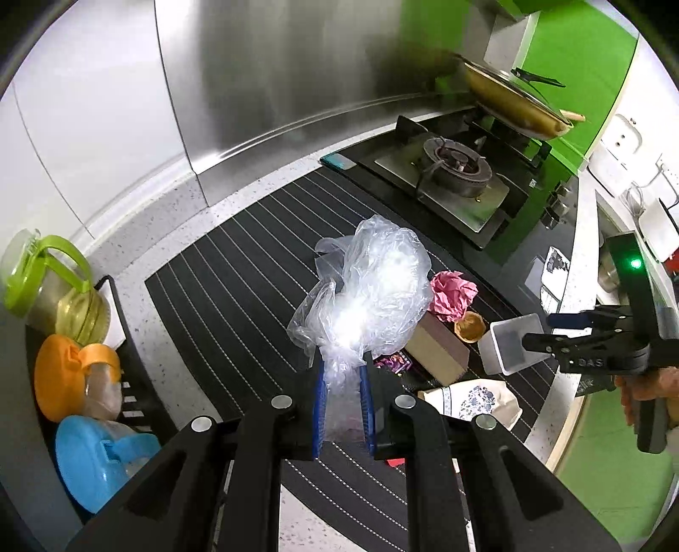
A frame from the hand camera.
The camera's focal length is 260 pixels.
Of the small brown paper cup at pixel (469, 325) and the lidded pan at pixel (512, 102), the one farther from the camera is the lidded pan.
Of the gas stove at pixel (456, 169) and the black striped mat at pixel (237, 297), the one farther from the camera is the gas stove.
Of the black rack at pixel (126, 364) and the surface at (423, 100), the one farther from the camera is the surface at (423, 100).
